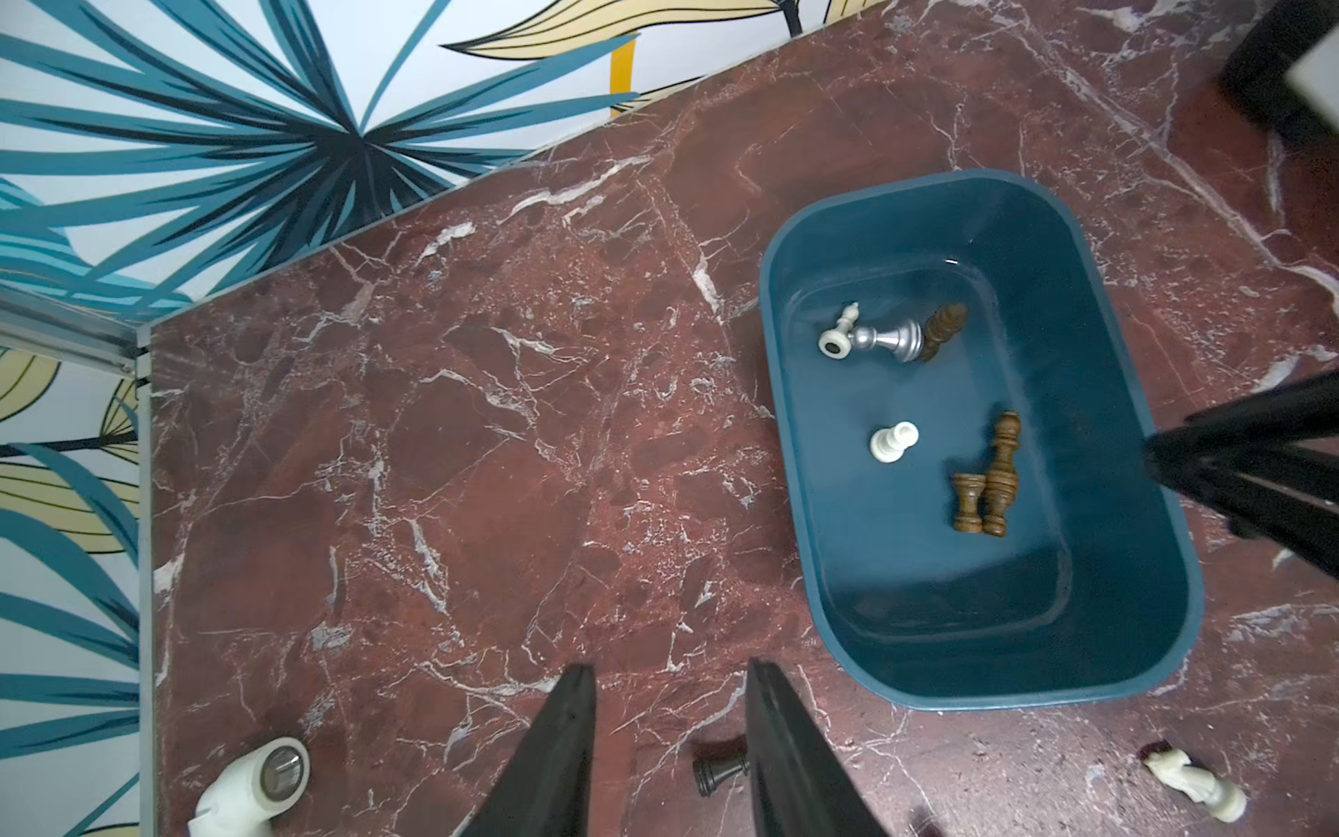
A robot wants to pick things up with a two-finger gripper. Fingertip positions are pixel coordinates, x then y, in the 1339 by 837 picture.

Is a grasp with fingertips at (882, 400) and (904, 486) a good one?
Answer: Yes

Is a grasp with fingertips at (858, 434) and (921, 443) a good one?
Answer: Yes

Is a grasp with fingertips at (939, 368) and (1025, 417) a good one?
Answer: No

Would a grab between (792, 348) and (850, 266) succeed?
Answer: No

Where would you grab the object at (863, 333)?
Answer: [[903, 377], [932, 289]]

